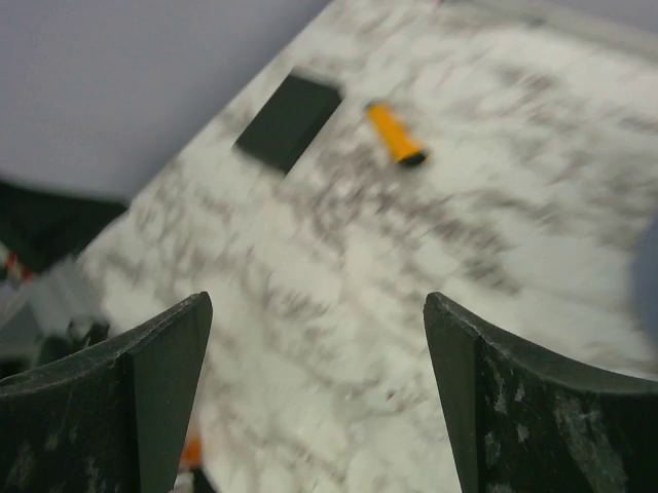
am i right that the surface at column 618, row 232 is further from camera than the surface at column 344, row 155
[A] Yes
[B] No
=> [B] No
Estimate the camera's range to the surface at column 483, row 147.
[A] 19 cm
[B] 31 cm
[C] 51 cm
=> [C] 51 cm
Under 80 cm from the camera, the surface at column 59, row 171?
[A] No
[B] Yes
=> [B] Yes
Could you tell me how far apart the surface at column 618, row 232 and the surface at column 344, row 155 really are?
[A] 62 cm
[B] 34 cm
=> [B] 34 cm
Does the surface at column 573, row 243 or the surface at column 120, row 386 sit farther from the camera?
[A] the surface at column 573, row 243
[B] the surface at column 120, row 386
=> [A] the surface at column 573, row 243
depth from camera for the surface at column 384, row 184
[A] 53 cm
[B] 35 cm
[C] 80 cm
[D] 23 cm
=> [A] 53 cm
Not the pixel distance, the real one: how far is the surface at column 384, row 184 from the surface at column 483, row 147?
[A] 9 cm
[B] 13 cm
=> [B] 13 cm
